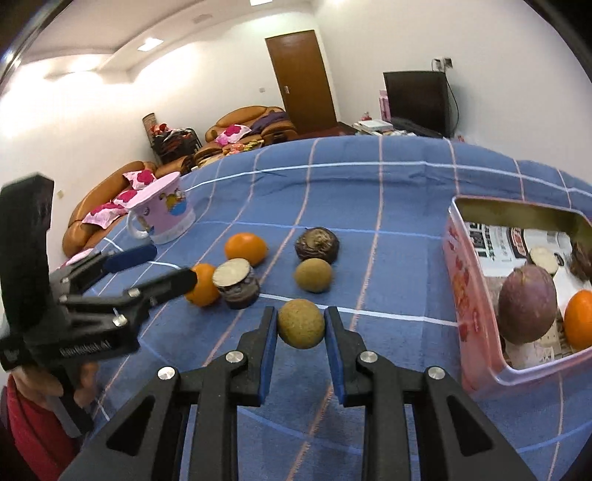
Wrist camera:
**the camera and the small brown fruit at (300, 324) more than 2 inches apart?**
Yes

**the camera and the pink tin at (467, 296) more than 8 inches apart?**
No

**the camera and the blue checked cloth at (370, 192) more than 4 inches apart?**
Yes

